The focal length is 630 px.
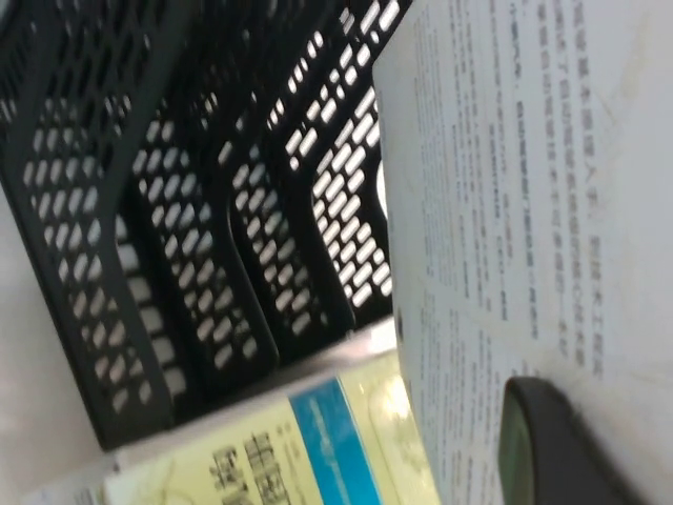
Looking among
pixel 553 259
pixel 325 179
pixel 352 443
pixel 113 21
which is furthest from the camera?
pixel 325 179

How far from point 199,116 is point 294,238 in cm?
12.8

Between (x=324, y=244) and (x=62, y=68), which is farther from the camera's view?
(x=324, y=244)

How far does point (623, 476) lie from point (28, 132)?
0.389m

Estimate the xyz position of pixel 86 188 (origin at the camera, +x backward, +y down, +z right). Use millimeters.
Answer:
(-364, -41, -140)

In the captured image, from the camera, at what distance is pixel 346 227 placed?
1.799 ft

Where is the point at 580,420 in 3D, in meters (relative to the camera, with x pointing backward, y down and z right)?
(-0.096, 0.024, 0.037)

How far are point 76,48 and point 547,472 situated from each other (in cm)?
32.2

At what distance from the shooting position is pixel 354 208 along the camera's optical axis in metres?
0.538

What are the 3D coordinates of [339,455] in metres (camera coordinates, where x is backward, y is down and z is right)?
(-0.398, 0.121, 0.004)

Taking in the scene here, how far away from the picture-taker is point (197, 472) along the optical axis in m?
0.341

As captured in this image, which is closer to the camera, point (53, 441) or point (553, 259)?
point (553, 259)

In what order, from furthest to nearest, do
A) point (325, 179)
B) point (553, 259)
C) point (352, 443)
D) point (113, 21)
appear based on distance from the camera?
1. point (325, 179)
2. point (352, 443)
3. point (113, 21)
4. point (553, 259)

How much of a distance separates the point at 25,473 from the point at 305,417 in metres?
0.179

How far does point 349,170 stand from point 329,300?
0.112 meters

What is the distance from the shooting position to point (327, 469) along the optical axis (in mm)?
390

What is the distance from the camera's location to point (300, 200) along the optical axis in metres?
0.559

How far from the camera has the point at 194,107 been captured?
52.4 centimetres

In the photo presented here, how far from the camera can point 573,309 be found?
3.99 inches

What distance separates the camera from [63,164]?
37.5cm

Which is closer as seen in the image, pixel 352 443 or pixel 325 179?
pixel 352 443

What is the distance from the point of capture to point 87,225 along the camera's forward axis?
36.9cm

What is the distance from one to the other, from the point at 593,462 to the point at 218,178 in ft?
1.545
